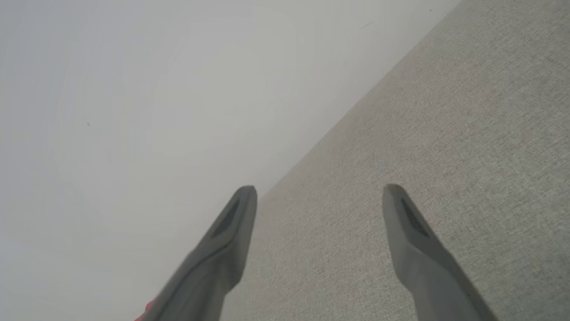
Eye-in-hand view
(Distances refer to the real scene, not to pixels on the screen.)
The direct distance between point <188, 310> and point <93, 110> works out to 28.1 inches.
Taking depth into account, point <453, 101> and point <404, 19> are 13.2 inches apart.
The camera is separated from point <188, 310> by 2.8 inches.
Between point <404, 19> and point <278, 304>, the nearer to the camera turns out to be point <278, 304>.
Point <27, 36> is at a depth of 23.4 inches.
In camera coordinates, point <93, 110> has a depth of 26.2 inches.
